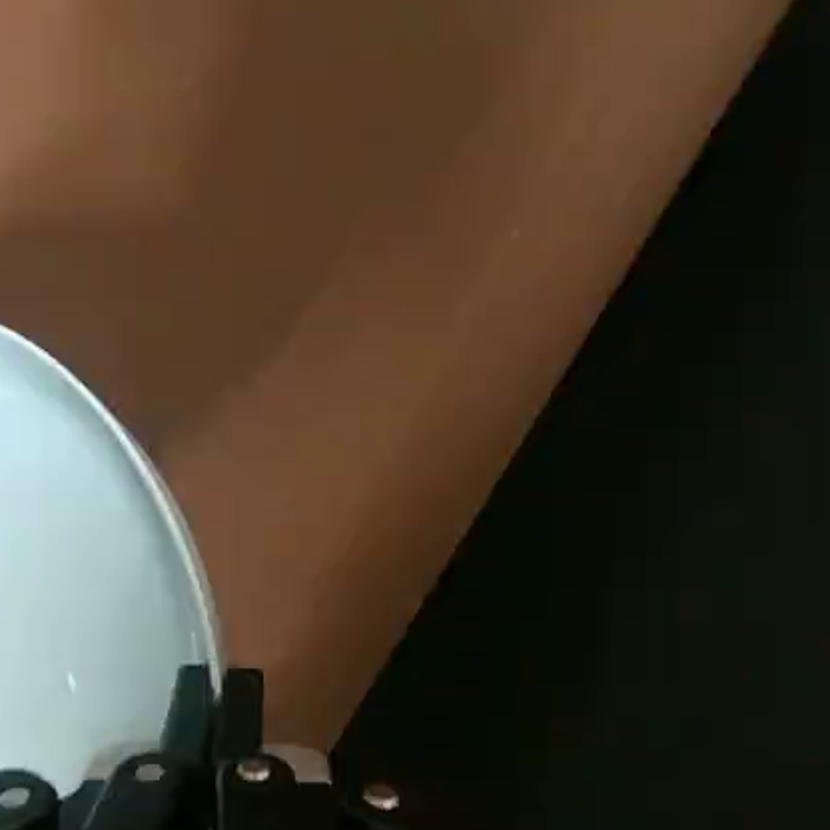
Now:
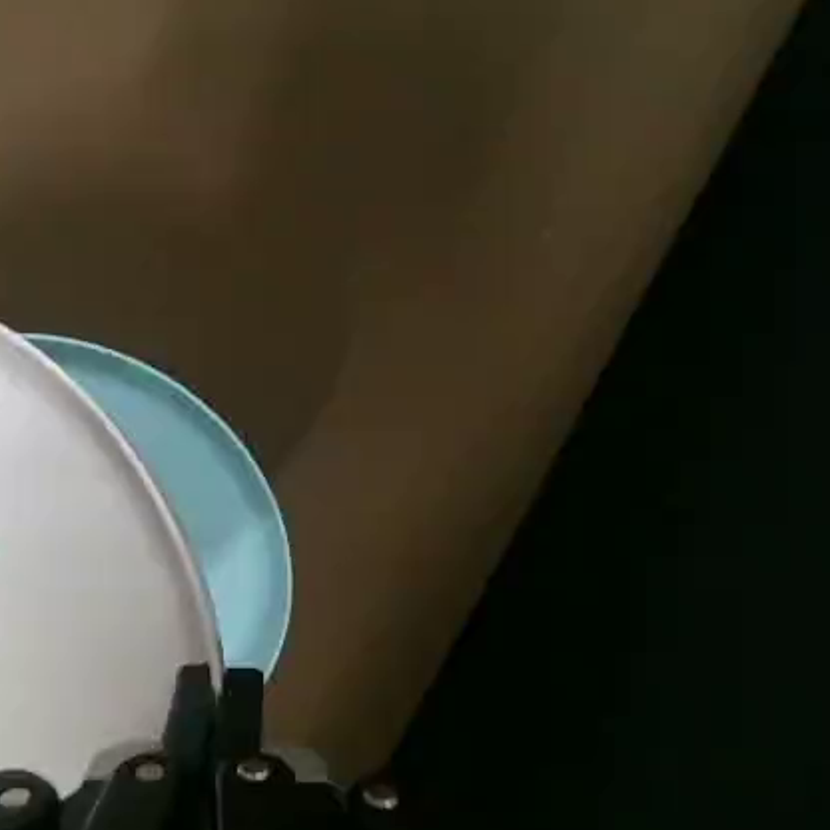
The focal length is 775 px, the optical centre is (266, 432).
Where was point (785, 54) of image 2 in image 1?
[777, 48]
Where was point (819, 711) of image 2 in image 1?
[765, 749]
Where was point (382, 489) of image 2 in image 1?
[325, 502]
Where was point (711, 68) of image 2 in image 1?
[701, 60]
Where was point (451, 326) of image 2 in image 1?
[408, 331]
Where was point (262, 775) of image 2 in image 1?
on the gripper
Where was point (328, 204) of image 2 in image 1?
[273, 197]
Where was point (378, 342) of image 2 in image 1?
[326, 348]
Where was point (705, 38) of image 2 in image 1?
[698, 26]
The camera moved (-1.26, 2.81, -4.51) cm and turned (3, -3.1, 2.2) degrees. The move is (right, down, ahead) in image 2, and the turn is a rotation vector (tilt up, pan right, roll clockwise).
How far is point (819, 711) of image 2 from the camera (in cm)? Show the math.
Same point in image 1: (765, 749)
Lens distortion: small
Without the rotation = (765, 749) rotated by (-3, 3.1, -2.2) degrees = (853, 789)
Parallax in y = 789 - 711 = 78 px
Pixels from centre = 789 - 432 = 357 px
Depth = (focal length × move down - pixels from centre × move ahead) / parallax = (775 × 2.81 - 357 × (-4.51)) / 78 = (2177.75 - (-1610.07)) / 78 = 3787.82 / 78 = 48.6 cm
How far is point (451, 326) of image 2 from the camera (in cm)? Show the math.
Same point in image 1: (408, 331)
Lens distortion: small
Without the rotation = (408, 331) rotated by (-3, 3.1, -2.2) degrees = (448, 365)
Parallax in y = 365 - 326 = 39 px
Pixels from centre = 365 - 432 = -67 px
Depth = (focal length × move down - pixels from centre × move ahead) / parallax = (775 × 2.81 - (-67) × (-4.51)) / 39 = (2177.75 - 302.17) / 39 = 1875.58 / 39 = 48.1 cm
